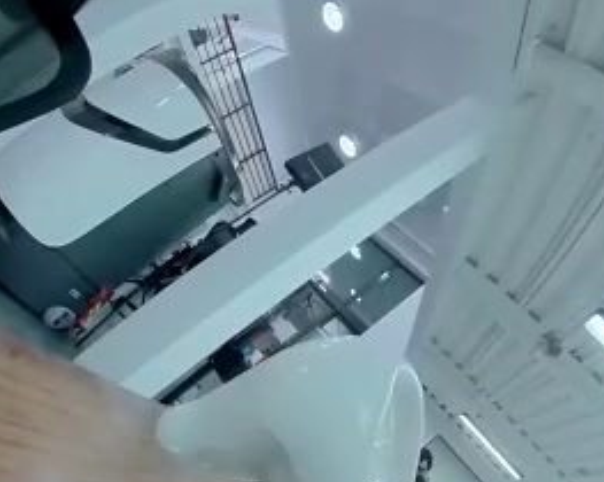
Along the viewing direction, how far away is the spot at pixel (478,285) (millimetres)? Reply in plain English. The spot at pixel (478,285) is at a depth of 2920mm.
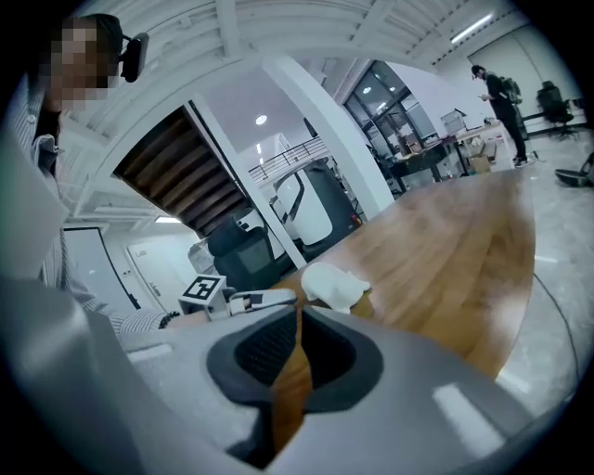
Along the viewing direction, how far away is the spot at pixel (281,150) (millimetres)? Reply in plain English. The spot at pixel (281,150) is at a depth of 5847mm.
